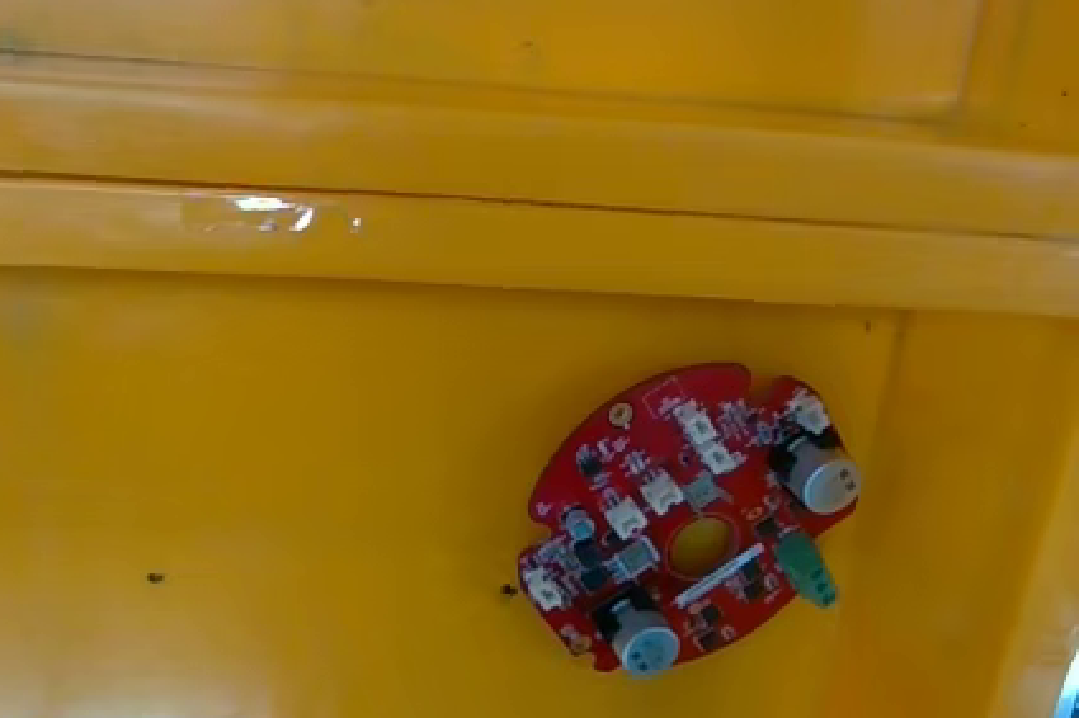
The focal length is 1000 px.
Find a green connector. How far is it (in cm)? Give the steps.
Position in the image: (798, 554)
Opposite edges: (786, 533), (824, 608)
Size in pixels = √((824 - 786)² + (608 - 533)²) = 84 px
Actual size ≈ 2.2 cm
Depth = focal length × actual size / size in pixels = 1000 × 2.2 / 84 = 26.2 cm
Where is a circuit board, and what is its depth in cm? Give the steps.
Position in the image: (620, 503)
Opposite edges: (522, 580), (844, 448)
Size in pixels = √((844 - 522)² + (580 - 448)²) = 348 px
Actual size ≈ 8.8 cm
Depth = focal length × actual size / size in pixels = 1000 × 8.8 / 348 = 25.3 cm
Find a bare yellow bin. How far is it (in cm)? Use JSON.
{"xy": [247, 171], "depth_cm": 17.1}
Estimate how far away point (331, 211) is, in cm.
17.4
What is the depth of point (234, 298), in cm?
24.1
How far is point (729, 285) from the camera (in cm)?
18.6
